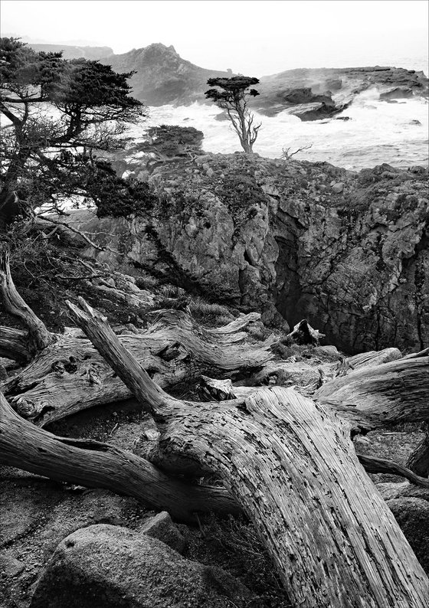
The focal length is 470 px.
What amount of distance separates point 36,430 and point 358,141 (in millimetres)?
36180

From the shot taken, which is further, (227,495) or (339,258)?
(339,258)

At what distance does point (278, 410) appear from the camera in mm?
3412

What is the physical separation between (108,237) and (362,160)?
57.6 feet

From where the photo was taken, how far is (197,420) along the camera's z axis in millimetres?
3773

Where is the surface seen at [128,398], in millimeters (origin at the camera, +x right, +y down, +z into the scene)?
(-1101, 1209, 6016)

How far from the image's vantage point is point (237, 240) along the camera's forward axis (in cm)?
2295

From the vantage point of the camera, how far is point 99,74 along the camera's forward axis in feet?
36.1

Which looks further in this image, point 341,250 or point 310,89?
point 310,89

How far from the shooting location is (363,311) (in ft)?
74.7

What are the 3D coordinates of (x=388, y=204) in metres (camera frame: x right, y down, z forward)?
(8.40, -4.84, 22.80)

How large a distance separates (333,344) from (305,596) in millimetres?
22426

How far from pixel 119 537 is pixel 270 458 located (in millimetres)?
1097

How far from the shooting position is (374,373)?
3980mm

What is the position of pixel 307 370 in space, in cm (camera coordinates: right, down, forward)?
(163, 116, 827)

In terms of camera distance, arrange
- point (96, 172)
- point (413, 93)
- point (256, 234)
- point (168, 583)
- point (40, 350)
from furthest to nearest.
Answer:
1. point (413, 93)
2. point (256, 234)
3. point (96, 172)
4. point (40, 350)
5. point (168, 583)

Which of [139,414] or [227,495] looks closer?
[227,495]

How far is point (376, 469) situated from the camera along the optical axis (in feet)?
11.5

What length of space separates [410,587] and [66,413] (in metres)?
4.08

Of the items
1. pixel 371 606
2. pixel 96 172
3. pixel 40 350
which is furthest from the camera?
pixel 96 172

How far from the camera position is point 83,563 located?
278cm

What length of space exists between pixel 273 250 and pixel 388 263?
5530 mm

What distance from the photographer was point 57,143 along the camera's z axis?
11570mm
